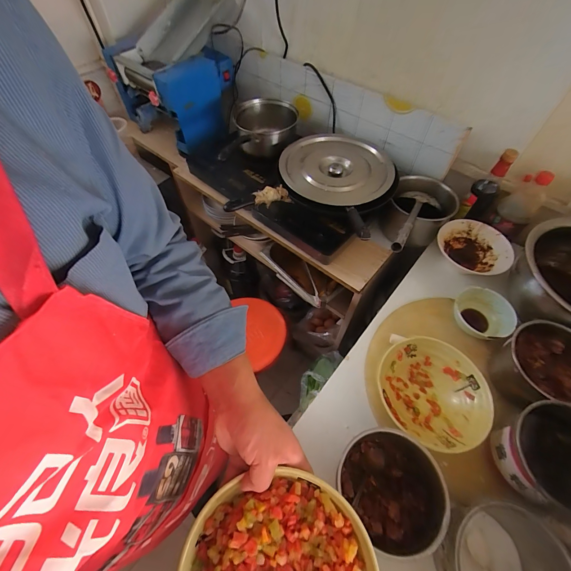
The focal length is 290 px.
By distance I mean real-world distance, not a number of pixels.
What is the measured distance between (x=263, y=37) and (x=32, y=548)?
1.124 metres

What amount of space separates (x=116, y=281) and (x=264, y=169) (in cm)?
69.6

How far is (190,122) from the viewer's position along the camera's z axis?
979mm

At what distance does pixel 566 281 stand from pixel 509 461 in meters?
0.472

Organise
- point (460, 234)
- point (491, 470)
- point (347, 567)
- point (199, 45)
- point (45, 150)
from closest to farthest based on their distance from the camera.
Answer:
point (45, 150)
point (347, 567)
point (491, 470)
point (460, 234)
point (199, 45)

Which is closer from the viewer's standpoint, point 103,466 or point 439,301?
point 103,466

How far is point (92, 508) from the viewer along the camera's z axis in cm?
20.7

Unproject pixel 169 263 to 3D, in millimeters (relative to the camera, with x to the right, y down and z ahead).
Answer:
(-136, -26, 346)

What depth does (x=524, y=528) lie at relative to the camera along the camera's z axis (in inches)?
17.18

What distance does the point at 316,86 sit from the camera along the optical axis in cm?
80.4

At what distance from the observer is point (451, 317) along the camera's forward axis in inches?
25.31

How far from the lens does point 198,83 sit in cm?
90.2

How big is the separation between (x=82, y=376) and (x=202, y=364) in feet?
0.478

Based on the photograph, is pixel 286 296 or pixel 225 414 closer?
pixel 225 414

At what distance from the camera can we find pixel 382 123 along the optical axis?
757 millimetres

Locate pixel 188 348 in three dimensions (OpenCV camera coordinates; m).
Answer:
(-0.110, 0.072, 0.334)

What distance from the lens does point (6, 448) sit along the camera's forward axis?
0.161 meters

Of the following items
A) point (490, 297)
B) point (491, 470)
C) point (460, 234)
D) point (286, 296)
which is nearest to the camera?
point (491, 470)

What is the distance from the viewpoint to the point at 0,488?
0.163 meters

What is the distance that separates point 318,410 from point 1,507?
1.567ft

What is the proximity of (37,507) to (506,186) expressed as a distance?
37.41 inches

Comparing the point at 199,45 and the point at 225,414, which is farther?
the point at 199,45

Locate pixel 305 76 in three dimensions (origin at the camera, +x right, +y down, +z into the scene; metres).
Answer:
(0.055, -0.572, 0.806)
